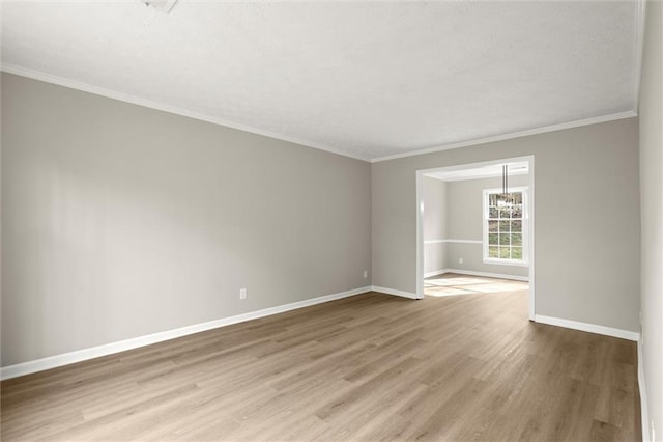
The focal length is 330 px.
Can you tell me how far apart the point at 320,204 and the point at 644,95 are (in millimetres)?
3924

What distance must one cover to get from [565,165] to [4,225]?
19.1 feet

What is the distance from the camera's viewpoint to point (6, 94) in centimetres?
272

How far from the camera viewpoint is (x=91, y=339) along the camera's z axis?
10.3ft

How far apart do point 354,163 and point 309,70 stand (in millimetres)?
3312

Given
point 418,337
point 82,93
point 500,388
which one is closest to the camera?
point 500,388

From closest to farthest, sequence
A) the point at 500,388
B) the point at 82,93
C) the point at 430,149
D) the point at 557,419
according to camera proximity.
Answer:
the point at 557,419 → the point at 500,388 → the point at 82,93 → the point at 430,149

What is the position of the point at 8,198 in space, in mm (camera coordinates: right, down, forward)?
(-2637, -182, 2721)

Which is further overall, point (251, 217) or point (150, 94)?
point (251, 217)

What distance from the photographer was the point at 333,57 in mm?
2564

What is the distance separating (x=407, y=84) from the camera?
9.95 feet

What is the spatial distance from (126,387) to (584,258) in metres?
4.97

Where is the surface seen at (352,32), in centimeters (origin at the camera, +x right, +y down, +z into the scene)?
(14, -126, 223)

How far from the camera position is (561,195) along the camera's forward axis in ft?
13.8

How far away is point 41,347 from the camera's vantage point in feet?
9.43

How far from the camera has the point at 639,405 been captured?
7.70 feet

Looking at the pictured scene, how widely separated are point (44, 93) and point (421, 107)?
356 cm

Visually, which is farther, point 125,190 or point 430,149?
point 430,149

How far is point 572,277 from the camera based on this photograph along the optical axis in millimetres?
4145

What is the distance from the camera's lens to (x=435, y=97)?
3.32 metres

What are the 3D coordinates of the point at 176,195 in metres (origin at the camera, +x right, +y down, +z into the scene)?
(-1.73, -0.28, 3.72)

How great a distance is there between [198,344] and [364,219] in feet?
11.9

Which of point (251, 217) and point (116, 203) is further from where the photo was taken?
point (251, 217)
